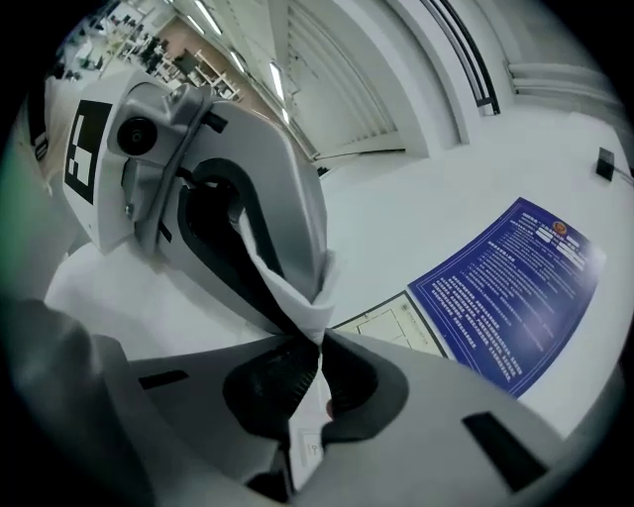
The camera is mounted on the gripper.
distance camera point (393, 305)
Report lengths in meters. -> 0.302 m.
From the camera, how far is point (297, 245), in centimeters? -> 7.2 cm.
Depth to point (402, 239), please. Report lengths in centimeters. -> 41.6 cm.
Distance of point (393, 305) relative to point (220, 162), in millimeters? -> 357 mm.
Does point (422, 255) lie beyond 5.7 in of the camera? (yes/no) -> Yes.
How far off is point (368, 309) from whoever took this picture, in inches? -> 13.1 in.
